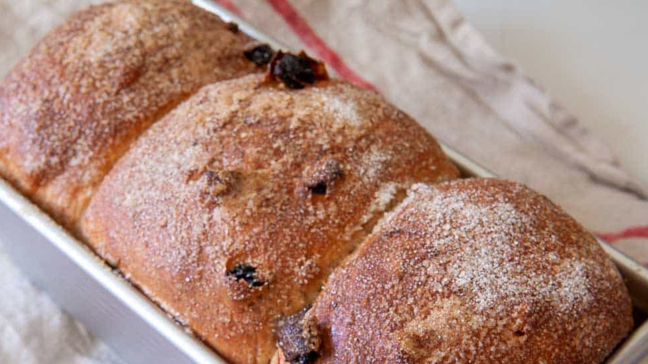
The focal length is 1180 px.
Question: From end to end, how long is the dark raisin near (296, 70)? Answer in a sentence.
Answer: The longest visible dimension of the dark raisin near (296, 70) is 19 mm.

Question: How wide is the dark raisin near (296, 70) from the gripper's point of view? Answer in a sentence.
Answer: A grasp on the dark raisin near (296, 70) requires a jaw opening of about 12 mm.

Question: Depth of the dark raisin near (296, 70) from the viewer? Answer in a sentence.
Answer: The photo places the dark raisin near (296, 70) at a depth of 388 mm.

